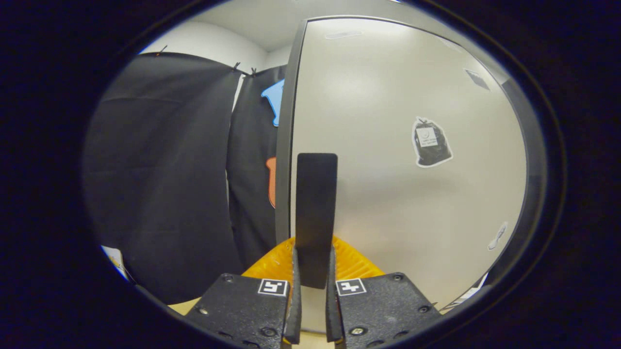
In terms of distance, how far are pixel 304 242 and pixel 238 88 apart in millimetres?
1359

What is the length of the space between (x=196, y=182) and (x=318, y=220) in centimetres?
91.2

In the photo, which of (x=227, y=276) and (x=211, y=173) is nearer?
(x=227, y=276)

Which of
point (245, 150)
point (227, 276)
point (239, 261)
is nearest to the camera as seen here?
point (227, 276)

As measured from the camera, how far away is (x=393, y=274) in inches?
2.61

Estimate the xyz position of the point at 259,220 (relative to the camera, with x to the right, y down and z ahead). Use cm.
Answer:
(-24.7, 22.3, 68.6)

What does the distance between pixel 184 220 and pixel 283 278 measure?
88.8 centimetres

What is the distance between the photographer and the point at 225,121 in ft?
2.952

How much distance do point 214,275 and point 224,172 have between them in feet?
2.329

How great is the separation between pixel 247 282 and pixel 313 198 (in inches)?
3.03

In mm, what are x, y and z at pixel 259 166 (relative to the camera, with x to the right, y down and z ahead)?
(-267, -67, 771)

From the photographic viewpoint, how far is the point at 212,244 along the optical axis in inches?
26.04

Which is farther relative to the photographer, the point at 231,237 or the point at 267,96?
the point at 267,96

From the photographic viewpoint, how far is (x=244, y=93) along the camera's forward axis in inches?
37.13

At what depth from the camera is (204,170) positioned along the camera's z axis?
0.765 m

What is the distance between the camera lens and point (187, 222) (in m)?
0.630

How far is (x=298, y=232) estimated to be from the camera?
113mm

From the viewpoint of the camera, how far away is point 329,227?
10.9 centimetres

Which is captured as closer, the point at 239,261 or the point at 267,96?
the point at 239,261

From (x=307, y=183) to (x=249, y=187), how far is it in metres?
0.709

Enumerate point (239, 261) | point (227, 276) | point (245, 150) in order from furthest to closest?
point (245, 150)
point (239, 261)
point (227, 276)

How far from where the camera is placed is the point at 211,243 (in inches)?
26.12

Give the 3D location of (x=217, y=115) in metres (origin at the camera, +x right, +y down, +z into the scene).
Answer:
(-0.640, -0.488, 0.845)
